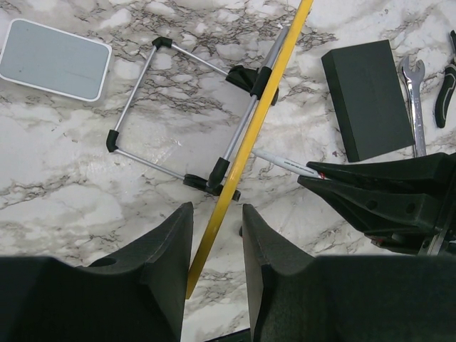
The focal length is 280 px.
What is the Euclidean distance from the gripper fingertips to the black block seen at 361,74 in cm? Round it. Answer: 34
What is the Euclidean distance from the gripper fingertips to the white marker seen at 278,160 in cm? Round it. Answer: 15
